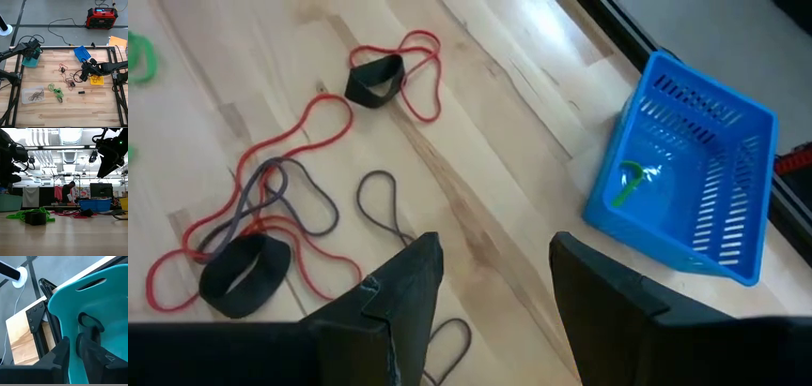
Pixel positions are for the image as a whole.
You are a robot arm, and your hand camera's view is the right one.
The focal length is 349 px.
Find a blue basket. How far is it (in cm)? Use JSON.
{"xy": [684, 170], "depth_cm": 30.7}
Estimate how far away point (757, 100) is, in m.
1.566
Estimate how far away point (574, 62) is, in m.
0.333
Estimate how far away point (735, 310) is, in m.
0.270
